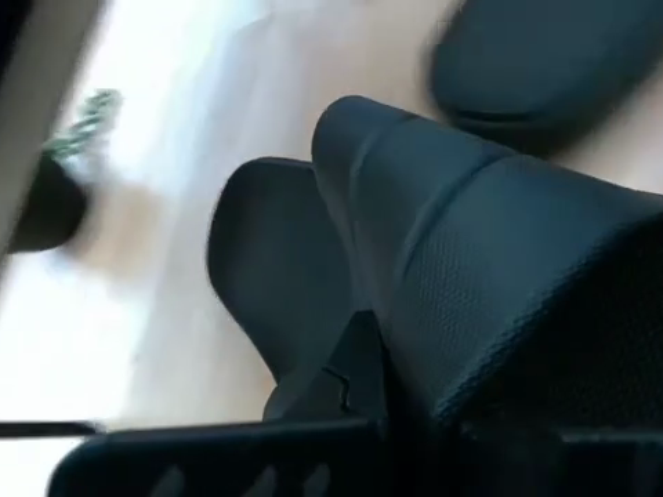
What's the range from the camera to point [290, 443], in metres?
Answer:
approx. 0.035 m
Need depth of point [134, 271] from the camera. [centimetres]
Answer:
approx. 33.6 cm
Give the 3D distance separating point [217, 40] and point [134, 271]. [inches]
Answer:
approx. 7.8 in
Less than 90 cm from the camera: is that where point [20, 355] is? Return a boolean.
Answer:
true
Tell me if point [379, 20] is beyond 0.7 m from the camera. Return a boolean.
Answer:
false
